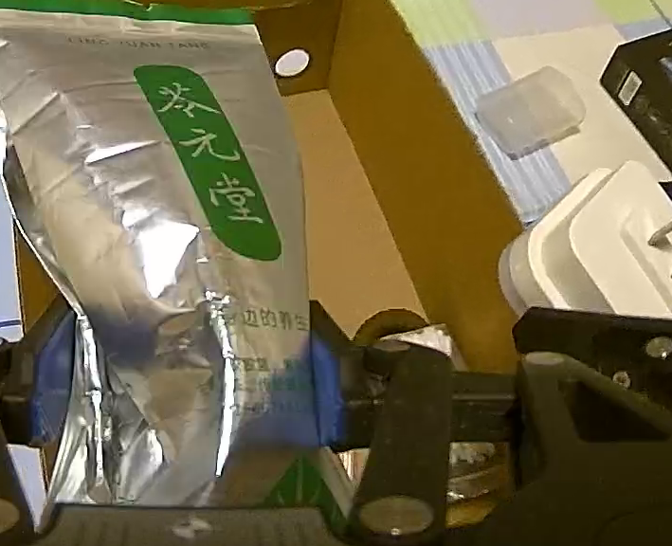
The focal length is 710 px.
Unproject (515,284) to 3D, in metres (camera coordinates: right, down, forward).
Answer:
(0.051, 0.005, 0.197)

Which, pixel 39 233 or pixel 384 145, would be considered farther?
pixel 384 145

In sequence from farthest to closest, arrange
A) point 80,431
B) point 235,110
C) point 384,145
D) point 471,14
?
point 471,14 > point 384,145 > point 235,110 > point 80,431

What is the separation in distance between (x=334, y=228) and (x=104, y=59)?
302 millimetres

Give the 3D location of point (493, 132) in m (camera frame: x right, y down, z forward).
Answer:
(0.119, -0.100, 0.512)

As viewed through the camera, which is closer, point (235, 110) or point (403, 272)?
point (235, 110)

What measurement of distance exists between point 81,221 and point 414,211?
30.2cm

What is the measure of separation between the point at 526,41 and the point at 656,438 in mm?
554

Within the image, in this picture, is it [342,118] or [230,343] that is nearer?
[230,343]

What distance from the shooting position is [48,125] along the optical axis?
136 millimetres

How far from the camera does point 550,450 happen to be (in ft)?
0.256

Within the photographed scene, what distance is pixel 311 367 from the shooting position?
12.8 cm

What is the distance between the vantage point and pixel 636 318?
0.554ft

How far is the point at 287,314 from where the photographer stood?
0.130m

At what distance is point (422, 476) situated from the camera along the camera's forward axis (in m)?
0.075

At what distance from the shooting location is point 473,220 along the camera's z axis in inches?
13.66

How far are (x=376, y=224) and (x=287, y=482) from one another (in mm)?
339

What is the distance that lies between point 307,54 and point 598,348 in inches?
13.76

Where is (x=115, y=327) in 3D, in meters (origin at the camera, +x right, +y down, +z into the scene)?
(-0.039, 0.010, 0.123)

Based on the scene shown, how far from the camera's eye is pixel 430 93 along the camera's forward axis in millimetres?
358

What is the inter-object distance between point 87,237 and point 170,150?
0.082ft

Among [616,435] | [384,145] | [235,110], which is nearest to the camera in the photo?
[616,435]

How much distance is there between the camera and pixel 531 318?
188 millimetres
